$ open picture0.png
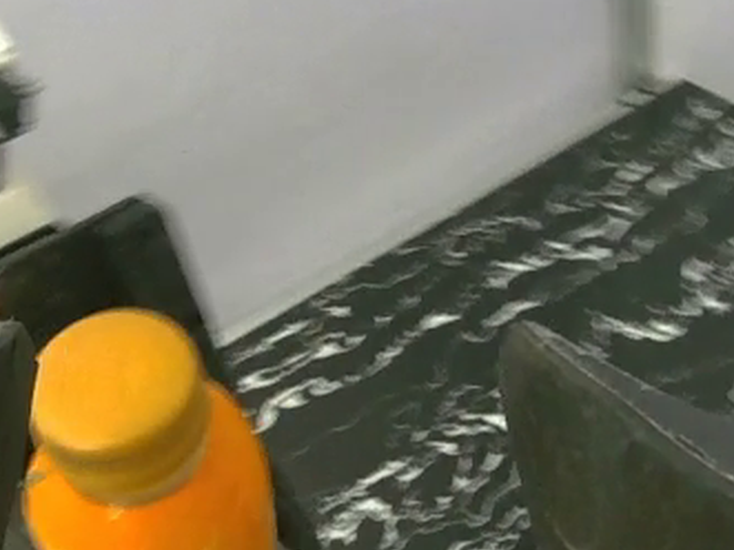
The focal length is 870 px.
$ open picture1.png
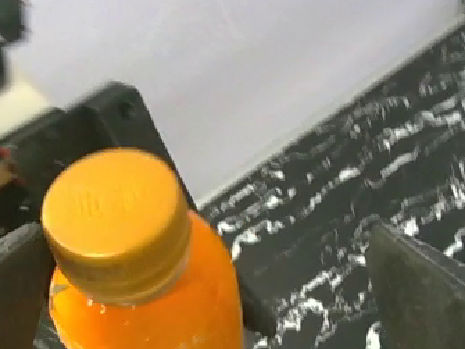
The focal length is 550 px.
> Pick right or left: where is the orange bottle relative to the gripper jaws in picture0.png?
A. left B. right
A
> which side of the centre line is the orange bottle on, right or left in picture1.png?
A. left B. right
A
